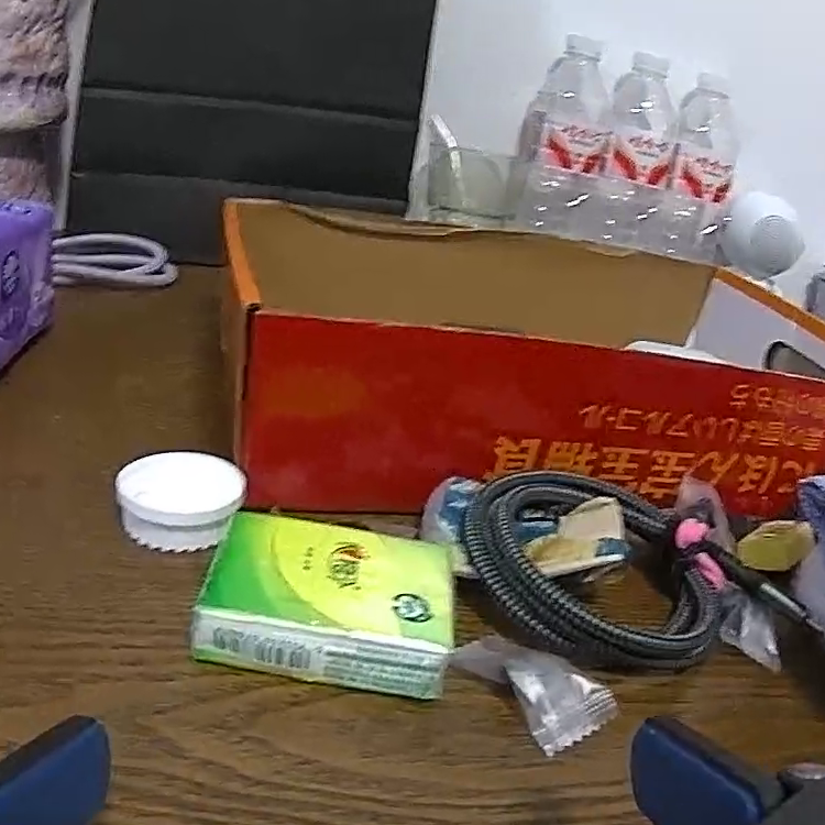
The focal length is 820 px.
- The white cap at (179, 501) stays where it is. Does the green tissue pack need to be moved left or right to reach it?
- Left.
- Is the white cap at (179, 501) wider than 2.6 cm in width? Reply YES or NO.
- YES.
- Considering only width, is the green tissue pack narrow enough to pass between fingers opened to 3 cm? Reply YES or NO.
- NO.
